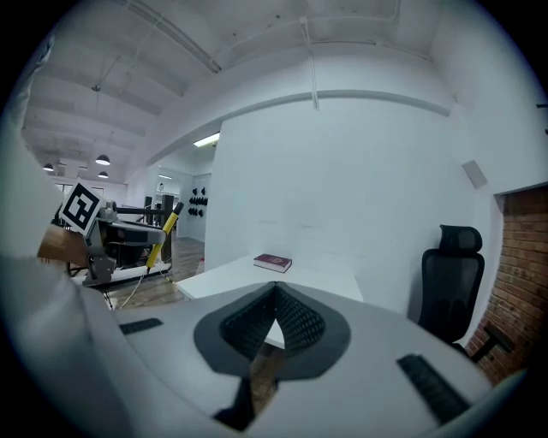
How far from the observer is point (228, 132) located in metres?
1.212

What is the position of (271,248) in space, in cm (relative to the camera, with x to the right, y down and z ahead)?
(-3.9, 23.0, 96.7)

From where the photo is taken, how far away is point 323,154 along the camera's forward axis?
0.839 meters

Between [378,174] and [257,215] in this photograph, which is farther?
[257,215]

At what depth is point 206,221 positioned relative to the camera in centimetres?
126.3

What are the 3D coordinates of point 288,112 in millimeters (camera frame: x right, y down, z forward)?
(106, -937, 952)

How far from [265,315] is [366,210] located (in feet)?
2.862

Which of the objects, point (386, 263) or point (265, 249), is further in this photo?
point (265, 249)

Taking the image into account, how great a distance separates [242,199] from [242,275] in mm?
633

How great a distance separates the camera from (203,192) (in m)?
4.211

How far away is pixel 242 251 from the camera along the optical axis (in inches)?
41.98

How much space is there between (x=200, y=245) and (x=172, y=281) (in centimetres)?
224.8

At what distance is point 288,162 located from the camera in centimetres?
93.8

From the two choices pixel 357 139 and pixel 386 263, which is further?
pixel 357 139

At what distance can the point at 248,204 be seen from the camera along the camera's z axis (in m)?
1.058

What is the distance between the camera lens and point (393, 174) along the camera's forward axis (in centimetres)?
65.5

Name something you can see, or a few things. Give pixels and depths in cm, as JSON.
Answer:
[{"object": "knife", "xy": [170, 221], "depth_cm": 21.1}]

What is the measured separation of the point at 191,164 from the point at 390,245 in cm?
580.9
